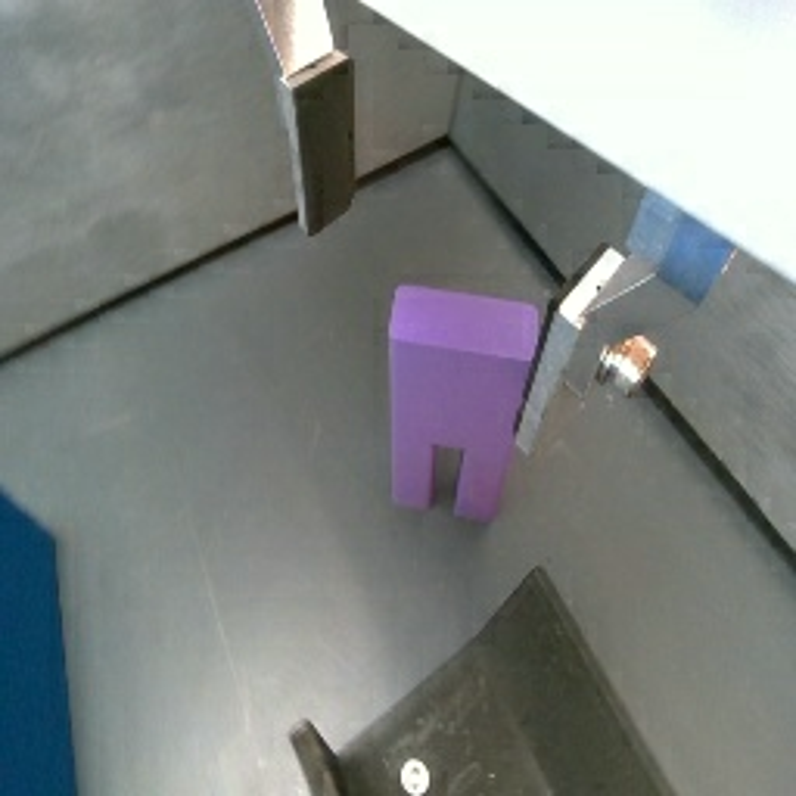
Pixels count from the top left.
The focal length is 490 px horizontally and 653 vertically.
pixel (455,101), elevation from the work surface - 2.3 centimetres
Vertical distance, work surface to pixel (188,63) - 8.7 centimetres
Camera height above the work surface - 23.3 centimetres
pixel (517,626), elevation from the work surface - 2.3 centimetres
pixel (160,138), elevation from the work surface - 6.2 centimetres
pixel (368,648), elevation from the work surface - 0.0 centimetres
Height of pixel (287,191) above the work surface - 1.7 centimetres
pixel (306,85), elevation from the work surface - 16.0 centimetres
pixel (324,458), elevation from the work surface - 0.0 centimetres
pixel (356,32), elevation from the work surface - 7.6 centimetres
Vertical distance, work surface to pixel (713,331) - 3.6 centimetres
